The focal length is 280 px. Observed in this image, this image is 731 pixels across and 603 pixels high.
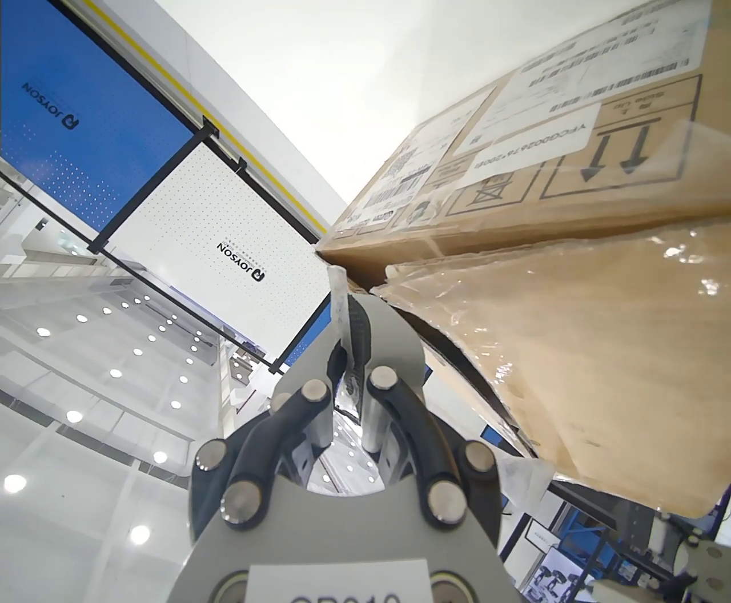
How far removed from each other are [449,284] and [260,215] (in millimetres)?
2222

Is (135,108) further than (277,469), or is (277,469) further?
(135,108)

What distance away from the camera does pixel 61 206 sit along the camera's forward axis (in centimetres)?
156.6

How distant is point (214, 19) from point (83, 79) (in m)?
2.282

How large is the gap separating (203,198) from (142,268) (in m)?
0.616

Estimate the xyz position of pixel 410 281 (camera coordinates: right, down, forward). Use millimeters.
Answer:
(23, -9, 118)

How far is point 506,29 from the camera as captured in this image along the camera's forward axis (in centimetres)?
15.2

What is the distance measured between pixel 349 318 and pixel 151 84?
2.560 meters

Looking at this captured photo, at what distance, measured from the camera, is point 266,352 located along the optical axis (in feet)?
7.213

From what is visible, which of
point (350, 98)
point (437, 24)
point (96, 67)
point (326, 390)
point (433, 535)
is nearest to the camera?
point (433, 535)

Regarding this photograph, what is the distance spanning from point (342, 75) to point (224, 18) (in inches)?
6.00

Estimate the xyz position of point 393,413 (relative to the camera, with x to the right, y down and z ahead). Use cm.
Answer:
(1.1, 3.1, 7.7)

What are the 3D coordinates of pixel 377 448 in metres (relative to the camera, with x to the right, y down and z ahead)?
(0.007, 0.046, 0.088)

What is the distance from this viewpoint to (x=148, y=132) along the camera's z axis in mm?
1721

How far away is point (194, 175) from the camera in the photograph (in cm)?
186.7

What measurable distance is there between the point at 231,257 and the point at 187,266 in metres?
0.288

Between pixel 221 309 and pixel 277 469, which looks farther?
pixel 221 309

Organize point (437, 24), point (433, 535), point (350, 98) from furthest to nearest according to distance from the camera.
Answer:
point (350, 98) > point (437, 24) > point (433, 535)

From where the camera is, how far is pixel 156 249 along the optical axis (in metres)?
1.815

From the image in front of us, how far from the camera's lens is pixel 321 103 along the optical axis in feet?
0.975

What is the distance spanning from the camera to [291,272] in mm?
2228

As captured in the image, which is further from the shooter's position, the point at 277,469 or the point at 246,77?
the point at 246,77

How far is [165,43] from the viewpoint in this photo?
131.7cm
